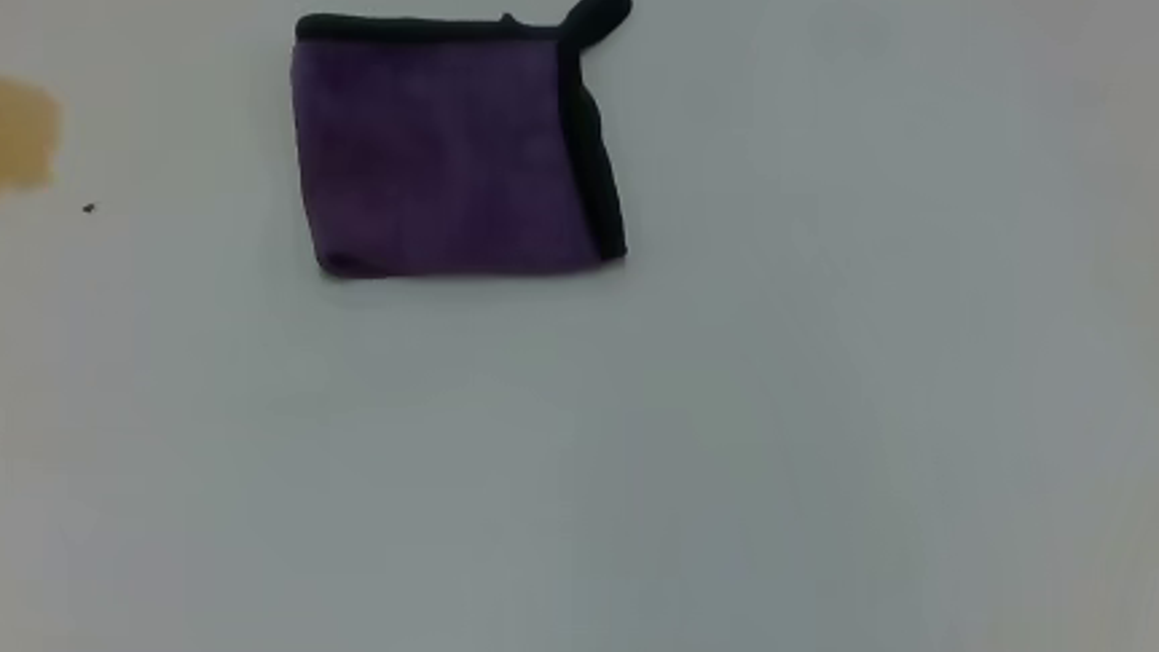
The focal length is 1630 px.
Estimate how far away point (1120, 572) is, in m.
0.522
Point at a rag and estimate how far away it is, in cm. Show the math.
Pixel: (457, 148)
Opposite edges: (299, 151), (599, 126)
Span in the image = sqrt((599 - 299)^2 + (151 - 126)^2) = 301 px
Real span ≈ 11.0 cm
Depth = focal length * real span / span in the image = 1630 * 11.0 / 301 = 59.6 cm
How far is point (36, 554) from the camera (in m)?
0.520
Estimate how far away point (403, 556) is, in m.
0.521
